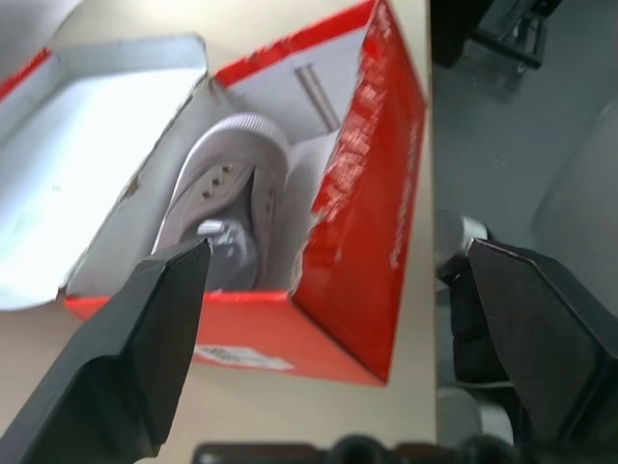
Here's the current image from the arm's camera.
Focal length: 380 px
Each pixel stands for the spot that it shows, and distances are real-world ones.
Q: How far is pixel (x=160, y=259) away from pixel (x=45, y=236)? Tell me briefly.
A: ~16.5 centimetres
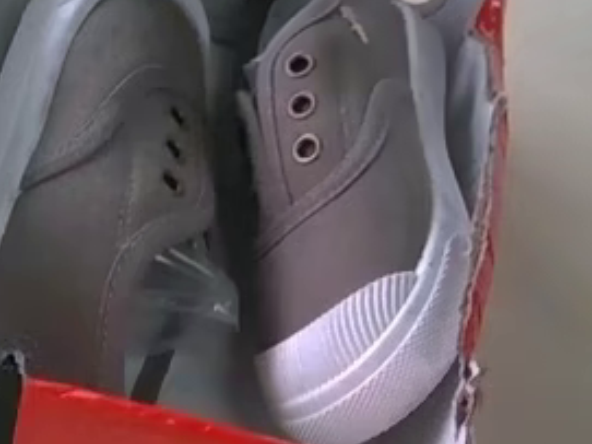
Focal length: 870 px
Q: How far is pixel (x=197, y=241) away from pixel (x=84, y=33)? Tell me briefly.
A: ~5.6 centimetres
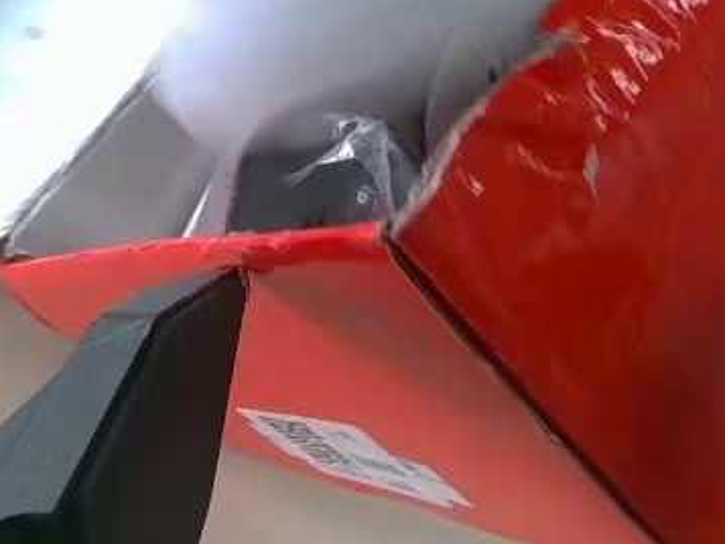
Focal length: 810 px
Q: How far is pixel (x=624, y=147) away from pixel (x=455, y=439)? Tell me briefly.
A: ~4.2 centimetres
